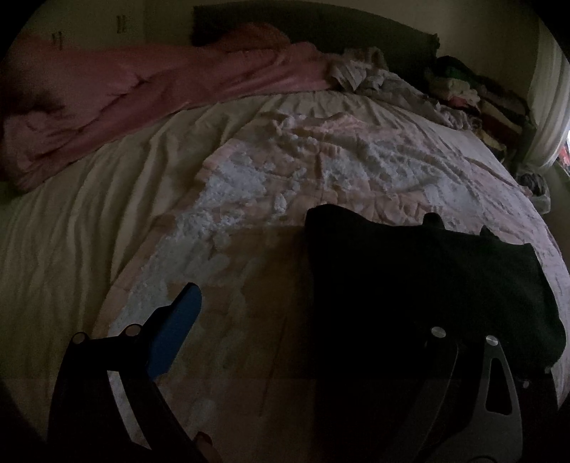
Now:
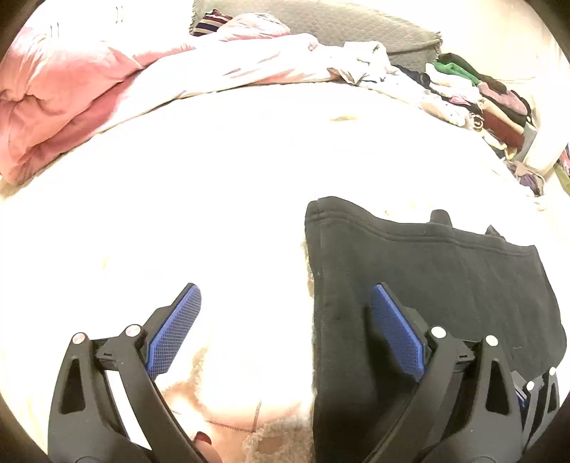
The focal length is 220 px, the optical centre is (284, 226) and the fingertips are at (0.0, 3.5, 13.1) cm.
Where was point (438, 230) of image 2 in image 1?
[428, 232]
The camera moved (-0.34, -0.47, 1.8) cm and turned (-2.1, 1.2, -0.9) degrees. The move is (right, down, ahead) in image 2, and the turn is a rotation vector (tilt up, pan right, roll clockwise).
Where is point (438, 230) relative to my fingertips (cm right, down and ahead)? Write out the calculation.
Same point in image 1: (428, 232)
Lens distortion: too large to triangulate
Estimated depth ≈ 17.6 cm
Right of the camera ≈ 14.9 cm
Down from the camera ≈ 0.3 cm
Offset = (right, down, depth) - fingertips = (14.9, 0.3, 17.6) - (0.0, 3.5, 13.1) = (14.9, -3.2, 4.5) cm
Between the fingers? no
